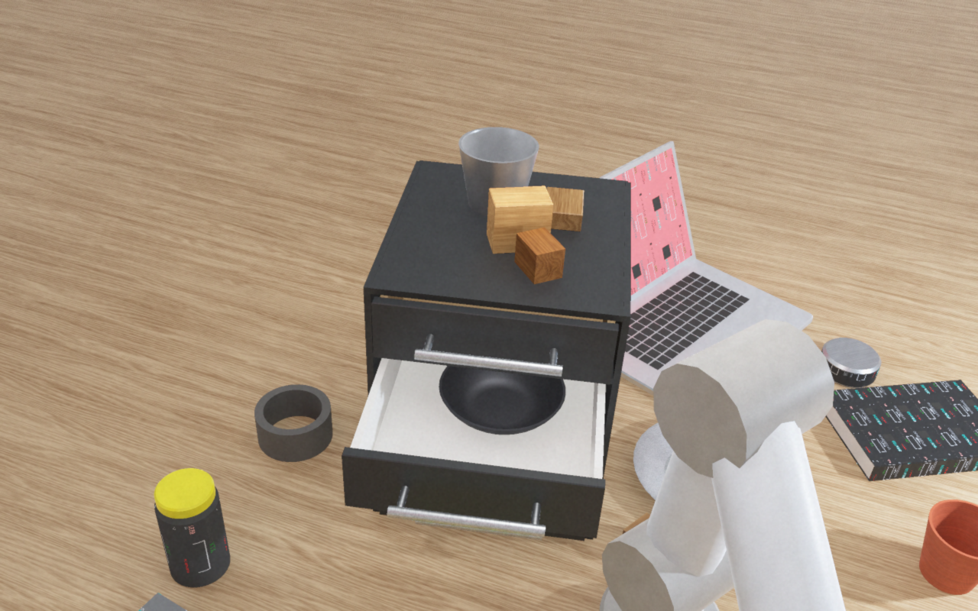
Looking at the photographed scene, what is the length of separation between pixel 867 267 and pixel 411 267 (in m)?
1.010

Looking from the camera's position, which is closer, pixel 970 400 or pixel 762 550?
pixel 762 550

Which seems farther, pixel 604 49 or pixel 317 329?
pixel 604 49

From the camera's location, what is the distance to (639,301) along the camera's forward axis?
1.495 m

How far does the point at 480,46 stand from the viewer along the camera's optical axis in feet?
7.980

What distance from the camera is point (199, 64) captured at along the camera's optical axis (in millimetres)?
2248

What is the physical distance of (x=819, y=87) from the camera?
2309mm

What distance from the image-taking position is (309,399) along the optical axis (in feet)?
4.052

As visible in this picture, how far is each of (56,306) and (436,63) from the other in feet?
3.987

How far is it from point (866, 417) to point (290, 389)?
79.0 centimetres

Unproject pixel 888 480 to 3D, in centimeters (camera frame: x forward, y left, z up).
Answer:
(121.0, -52.7, -23.1)

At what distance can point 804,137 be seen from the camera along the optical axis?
2.065m

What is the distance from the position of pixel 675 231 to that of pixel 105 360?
929mm

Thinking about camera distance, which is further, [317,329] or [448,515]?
[317,329]

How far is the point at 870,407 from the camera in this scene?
128.4 cm

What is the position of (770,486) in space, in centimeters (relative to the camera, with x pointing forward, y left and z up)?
(70.9, -21.8, -14.1)

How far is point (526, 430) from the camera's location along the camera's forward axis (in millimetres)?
962
